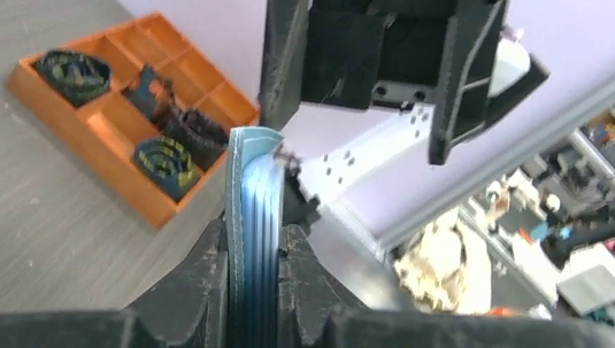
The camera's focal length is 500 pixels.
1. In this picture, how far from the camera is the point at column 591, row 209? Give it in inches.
Somewhere near 39.9 inches.
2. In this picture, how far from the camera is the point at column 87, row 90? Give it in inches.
Somewhere near 22.7 inches.
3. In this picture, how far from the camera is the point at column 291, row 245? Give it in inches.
Somewhere near 4.7 inches.
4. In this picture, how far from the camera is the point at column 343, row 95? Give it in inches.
Somewhere near 10.5 inches.
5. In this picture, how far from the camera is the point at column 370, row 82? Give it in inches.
Somewhere near 10.3 inches.
